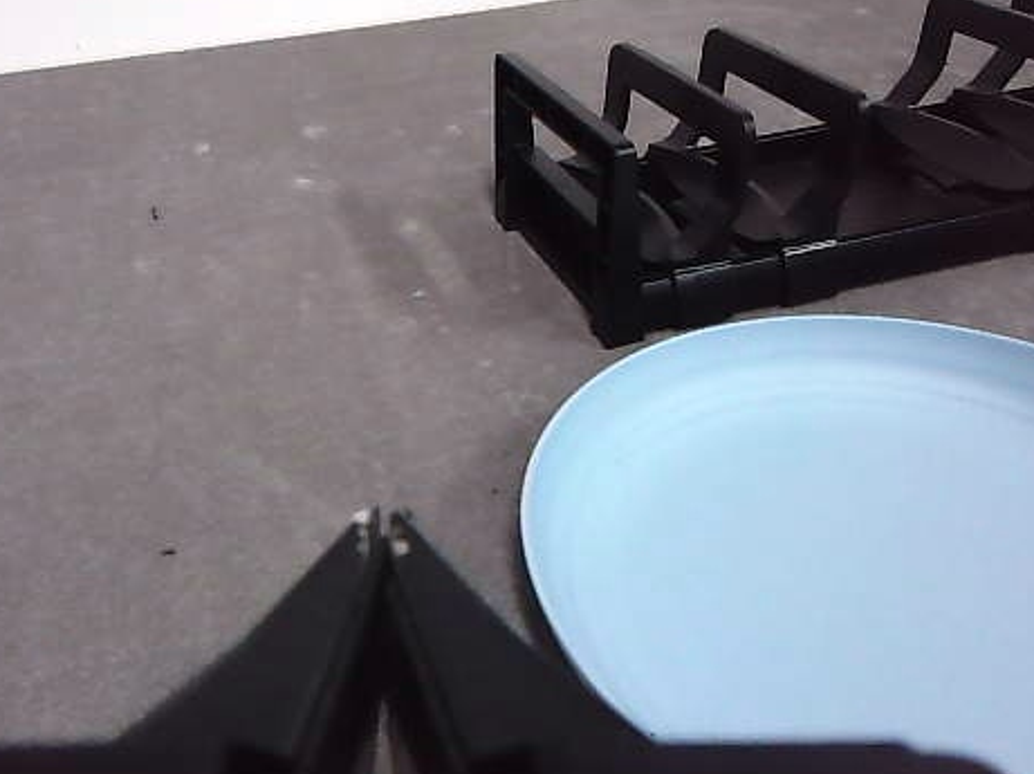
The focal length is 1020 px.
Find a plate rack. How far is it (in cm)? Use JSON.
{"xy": [790, 173], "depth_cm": 46.5}
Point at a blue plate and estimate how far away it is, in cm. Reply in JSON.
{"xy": [824, 555], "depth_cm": 28.2}
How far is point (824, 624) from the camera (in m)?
0.26
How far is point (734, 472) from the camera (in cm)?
31.6
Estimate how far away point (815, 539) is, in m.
0.29
